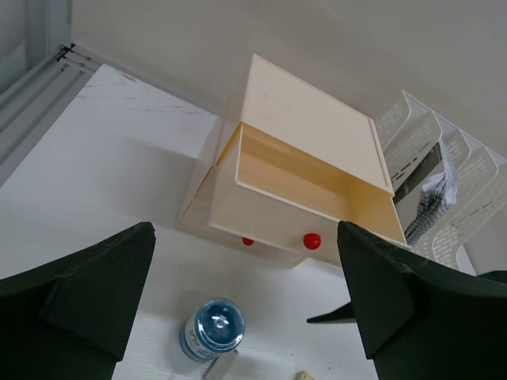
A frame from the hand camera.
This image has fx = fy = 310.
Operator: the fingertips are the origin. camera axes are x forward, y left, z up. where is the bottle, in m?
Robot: (0.213, 0.046, -0.146)
